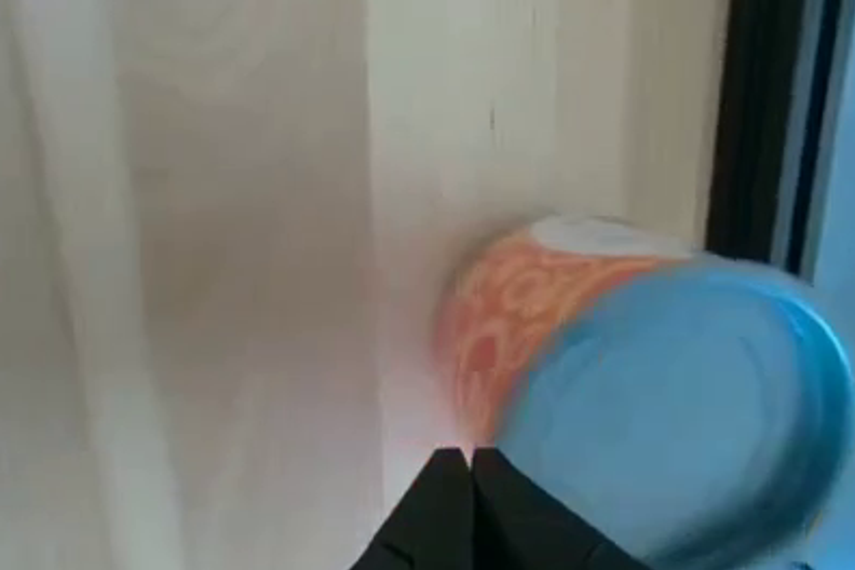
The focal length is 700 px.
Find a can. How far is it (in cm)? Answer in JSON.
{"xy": [646, 365], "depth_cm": 11.5}
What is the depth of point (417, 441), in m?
0.163
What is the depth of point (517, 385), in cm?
10.8
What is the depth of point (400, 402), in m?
0.158
